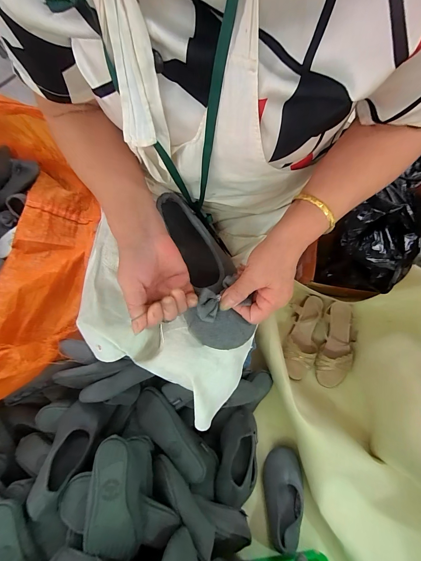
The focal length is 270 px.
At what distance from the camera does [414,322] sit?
0.690 metres

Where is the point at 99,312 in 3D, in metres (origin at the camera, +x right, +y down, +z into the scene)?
(-0.156, 0.045, 0.385)

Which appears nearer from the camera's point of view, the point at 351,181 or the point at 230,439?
the point at 351,181

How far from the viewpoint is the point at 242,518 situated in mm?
663

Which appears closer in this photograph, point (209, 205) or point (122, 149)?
point (122, 149)

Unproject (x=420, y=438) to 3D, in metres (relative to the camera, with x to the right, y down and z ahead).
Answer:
(0.448, 0.338, 0.586)

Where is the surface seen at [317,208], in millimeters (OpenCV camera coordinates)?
(120, -81, 309)

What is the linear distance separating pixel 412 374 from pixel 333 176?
0.591 metres

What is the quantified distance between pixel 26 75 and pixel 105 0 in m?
0.178

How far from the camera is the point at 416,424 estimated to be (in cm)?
60.2

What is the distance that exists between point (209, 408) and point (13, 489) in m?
0.571

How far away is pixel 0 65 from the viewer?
3.600 feet

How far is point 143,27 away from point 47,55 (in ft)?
0.460

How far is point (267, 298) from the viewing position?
1.024 ft

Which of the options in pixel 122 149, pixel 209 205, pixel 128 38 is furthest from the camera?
pixel 209 205

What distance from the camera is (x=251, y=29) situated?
0.168 metres

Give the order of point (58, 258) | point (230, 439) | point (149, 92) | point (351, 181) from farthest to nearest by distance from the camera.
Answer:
point (58, 258), point (230, 439), point (351, 181), point (149, 92)

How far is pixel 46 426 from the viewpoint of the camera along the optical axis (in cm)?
67.2

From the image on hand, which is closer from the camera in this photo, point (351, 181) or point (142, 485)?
point (351, 181)

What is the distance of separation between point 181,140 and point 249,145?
0.231 feet

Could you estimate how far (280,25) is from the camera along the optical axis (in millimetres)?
177

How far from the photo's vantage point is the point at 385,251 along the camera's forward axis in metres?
0.512

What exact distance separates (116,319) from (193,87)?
0.295m
